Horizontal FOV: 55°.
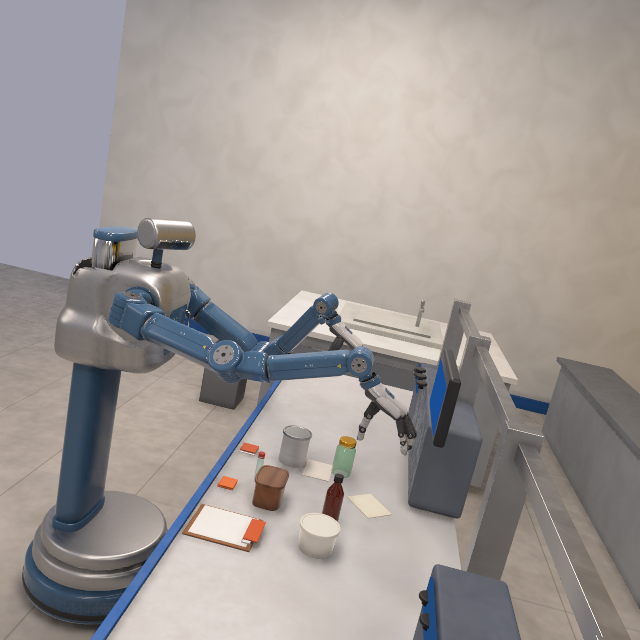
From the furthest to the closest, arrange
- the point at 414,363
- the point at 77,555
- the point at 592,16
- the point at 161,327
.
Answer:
the point at 592,16 → the point at 414,363 → the point at 77,555 → the point at 161,327

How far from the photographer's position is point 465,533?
3.778 m

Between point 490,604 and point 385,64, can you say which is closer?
point 490,604

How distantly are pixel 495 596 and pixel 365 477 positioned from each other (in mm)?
974

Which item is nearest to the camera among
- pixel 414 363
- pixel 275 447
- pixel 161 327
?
pixel 161 327

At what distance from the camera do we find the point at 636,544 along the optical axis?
3568 millimetres

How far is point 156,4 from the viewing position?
6.179m

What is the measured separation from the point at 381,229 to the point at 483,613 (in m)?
5.358

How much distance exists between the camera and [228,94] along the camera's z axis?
20.528 ft

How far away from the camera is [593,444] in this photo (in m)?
4.543

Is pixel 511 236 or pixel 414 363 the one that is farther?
pixel 511 236

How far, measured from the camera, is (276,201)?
6.407 meters

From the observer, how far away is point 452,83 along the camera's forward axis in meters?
5.937

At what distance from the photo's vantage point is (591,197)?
596.6cm

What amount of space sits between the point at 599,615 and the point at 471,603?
430 millimetres

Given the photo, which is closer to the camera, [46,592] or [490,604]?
[490,604]

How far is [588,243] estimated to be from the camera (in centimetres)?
605.5

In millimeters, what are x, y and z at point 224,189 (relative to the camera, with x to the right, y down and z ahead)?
(-1004, -1372, 6459)

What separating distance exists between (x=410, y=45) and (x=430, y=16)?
0.310 m

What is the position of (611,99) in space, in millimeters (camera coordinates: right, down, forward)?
(2736, -2070, 5769)

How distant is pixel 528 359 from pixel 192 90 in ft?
14.544

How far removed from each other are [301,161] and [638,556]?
453.7cm

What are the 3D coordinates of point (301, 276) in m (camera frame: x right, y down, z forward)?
(-0.197, -0.462, 6.530)
